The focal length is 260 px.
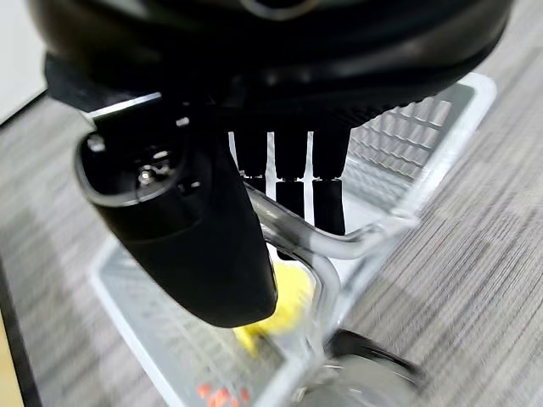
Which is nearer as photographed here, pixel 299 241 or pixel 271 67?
pixel 271 67

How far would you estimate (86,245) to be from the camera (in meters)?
0.92

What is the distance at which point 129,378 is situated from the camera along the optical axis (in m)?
0.66

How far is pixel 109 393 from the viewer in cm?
65.5

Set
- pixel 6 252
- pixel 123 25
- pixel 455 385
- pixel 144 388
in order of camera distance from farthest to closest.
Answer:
pixel 6 252
pixel 144 388
pixel 455 385
pixel 123 25

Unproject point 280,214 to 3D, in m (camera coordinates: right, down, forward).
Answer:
(0.004, 0.001, 0.106)

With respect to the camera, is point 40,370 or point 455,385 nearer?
point 455,385

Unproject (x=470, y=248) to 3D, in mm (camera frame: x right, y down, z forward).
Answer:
(473, 87, 606)

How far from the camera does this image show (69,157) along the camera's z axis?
1.22 m

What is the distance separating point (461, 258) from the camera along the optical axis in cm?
60.1

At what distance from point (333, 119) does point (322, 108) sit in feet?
0.04

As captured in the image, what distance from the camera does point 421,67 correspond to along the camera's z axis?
0.06 m

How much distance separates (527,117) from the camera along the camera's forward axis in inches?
28.44

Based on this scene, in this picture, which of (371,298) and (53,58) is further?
(371,298)

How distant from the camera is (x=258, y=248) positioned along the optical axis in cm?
7.5

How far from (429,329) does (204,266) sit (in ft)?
2.13

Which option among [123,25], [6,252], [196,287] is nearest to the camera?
[123,25]

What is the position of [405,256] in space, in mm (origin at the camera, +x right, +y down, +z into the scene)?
(332, 112, 632)

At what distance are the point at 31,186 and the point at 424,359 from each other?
1.62 m

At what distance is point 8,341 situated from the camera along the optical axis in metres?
0.76

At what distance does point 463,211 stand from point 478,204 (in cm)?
4.2

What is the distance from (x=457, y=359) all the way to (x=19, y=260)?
4.642ft

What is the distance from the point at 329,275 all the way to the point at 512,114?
0.95 m
